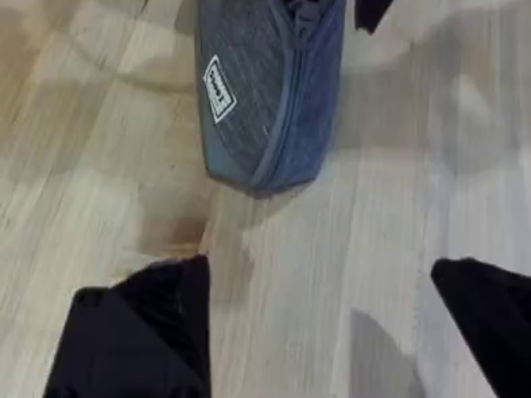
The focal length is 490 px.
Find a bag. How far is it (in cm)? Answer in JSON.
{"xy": [271, 24], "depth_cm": 26.0}
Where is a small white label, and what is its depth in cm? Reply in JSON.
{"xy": [223, 100], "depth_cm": 29.6}
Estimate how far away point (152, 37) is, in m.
0.368
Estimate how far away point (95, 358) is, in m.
0.115
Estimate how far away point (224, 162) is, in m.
0.306
